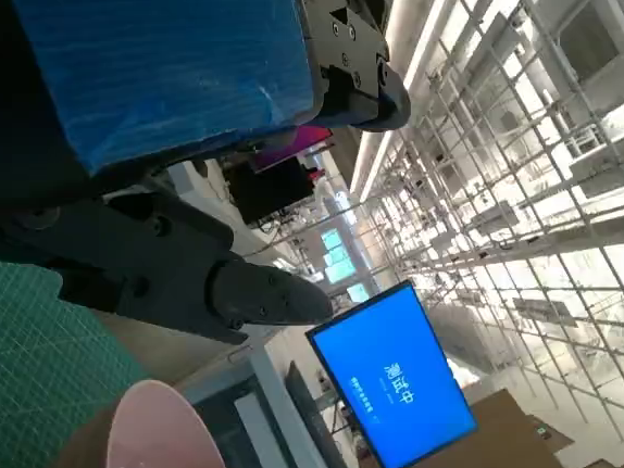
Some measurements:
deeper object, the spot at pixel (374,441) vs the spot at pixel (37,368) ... The spot at pixel (374,441).
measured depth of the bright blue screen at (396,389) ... 1.26 meters.
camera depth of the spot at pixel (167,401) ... 0.36 meters.
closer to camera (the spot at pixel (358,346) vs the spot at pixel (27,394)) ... The spot at pixel (27,394).
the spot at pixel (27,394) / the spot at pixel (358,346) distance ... 0.98 meters.
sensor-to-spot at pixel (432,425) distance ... 1.27 meters.
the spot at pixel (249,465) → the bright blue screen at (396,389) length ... 0.47 meters.
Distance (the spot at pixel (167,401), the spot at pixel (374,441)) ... 1.06 meters.
